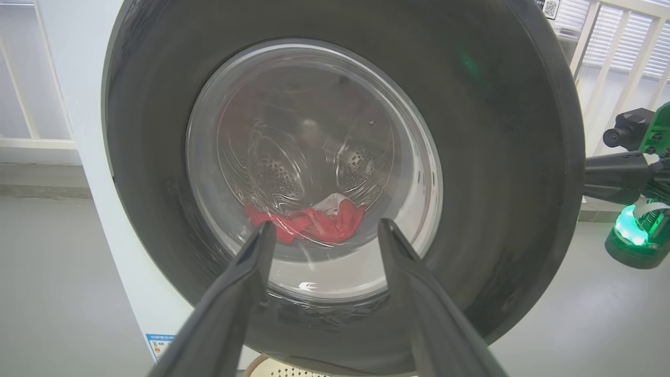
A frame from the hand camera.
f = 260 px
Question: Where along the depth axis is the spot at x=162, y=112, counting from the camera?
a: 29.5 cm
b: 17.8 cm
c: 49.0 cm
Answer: a

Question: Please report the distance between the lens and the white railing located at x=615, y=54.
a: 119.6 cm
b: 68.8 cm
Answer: a

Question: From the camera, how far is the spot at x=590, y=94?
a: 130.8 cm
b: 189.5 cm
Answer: a

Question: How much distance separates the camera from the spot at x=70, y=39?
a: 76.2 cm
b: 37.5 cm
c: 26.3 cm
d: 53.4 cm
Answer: c

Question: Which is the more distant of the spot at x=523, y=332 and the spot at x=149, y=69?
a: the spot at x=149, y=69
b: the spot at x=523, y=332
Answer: b

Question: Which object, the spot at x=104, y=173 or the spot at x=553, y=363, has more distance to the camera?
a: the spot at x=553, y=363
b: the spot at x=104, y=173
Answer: a

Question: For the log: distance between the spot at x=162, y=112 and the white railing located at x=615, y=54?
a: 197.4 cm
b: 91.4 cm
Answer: a

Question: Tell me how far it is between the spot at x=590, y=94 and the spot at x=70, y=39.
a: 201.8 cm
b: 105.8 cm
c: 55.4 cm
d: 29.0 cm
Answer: a

